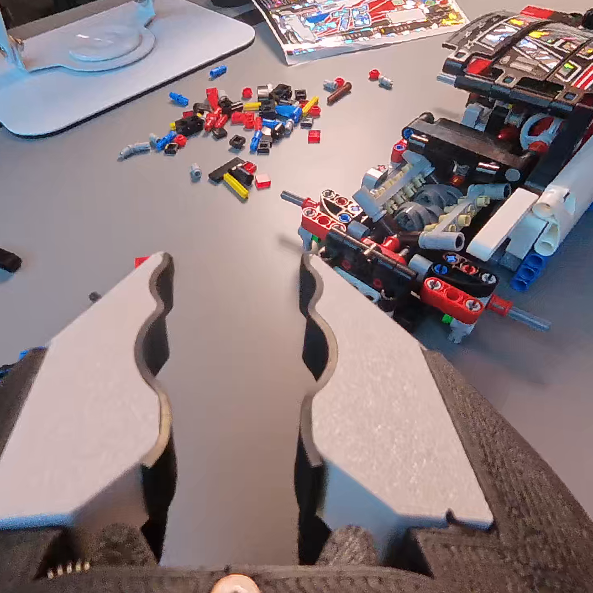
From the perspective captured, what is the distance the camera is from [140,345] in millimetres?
91

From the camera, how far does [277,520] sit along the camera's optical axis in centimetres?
15.4

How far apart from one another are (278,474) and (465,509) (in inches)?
4.20

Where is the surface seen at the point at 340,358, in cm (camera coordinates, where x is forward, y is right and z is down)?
(9.3, 0.8, 1.3)

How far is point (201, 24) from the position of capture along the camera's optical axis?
0.400 metres

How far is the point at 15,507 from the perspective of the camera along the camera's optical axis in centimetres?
5.8

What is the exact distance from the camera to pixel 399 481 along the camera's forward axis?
0.070m

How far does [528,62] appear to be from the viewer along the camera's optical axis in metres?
0.211

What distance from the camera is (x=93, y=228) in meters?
0.240

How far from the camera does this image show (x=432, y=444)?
7.7 centimetres

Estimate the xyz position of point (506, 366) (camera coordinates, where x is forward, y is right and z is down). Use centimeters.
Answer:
(19.6, 8.4, 2.9)

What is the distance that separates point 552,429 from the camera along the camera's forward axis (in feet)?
0.591

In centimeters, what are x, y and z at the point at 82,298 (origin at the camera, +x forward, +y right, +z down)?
(21.0, -10.8, 0.1)
